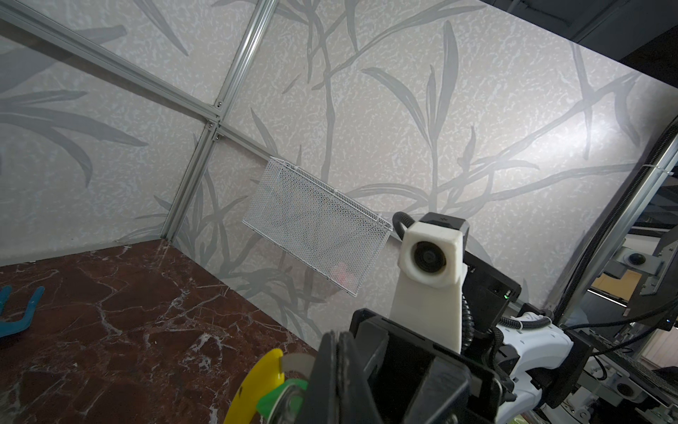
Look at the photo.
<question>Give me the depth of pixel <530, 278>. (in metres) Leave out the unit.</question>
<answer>0.599</answer>
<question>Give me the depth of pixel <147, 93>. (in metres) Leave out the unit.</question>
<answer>0.533</answer>
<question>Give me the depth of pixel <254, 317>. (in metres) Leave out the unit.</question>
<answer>0.625</answer>
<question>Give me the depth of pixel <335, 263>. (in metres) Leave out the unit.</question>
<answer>0.638</answer>
